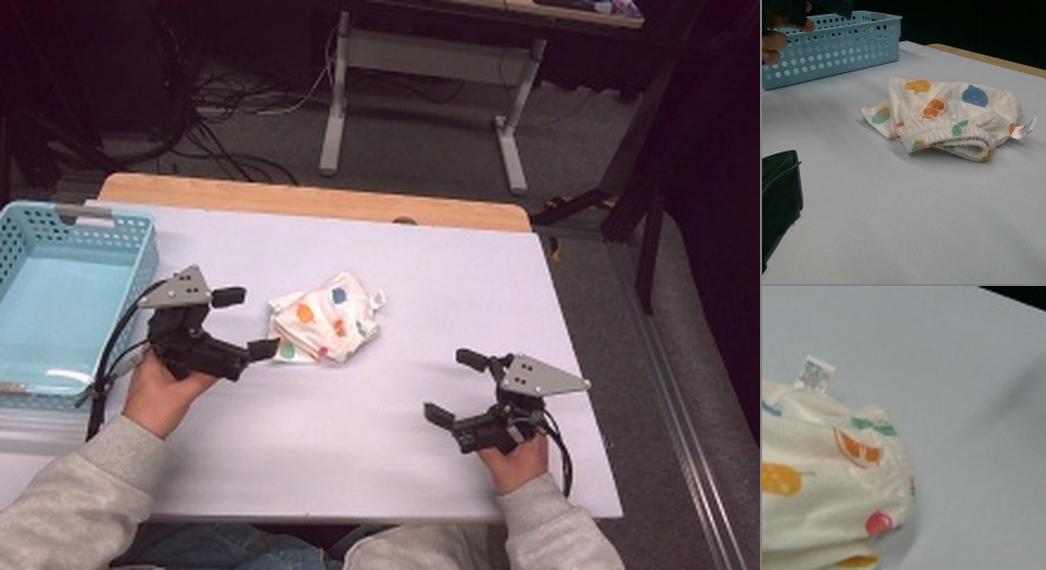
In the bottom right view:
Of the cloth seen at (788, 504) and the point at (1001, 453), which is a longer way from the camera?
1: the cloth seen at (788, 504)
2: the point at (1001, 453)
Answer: 2
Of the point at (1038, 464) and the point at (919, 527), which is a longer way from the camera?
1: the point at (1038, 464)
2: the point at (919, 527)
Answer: 1
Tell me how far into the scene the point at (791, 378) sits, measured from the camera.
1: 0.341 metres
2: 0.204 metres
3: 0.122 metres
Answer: 1
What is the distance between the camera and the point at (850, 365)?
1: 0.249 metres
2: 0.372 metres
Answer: 2
